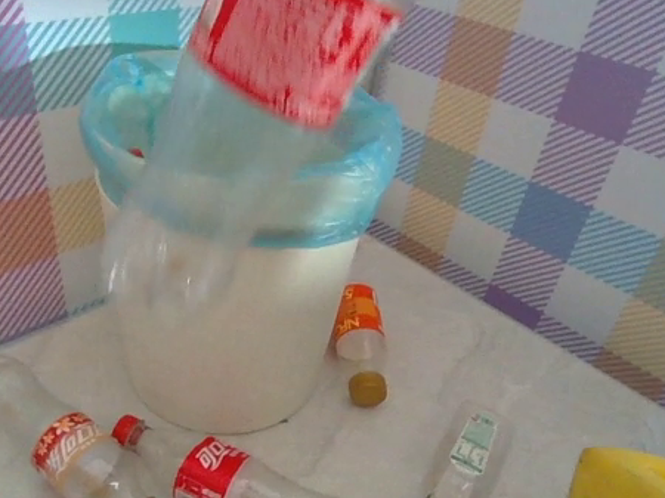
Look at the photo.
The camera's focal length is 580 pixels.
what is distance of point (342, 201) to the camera It's 44 cm away.
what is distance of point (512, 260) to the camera It's 88 cm away.
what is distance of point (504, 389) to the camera It's 71 cm away.
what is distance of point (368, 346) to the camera It's 66 cm away.
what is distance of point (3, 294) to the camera It's 63 cm away.
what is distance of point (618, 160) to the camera It's 74 cm away.
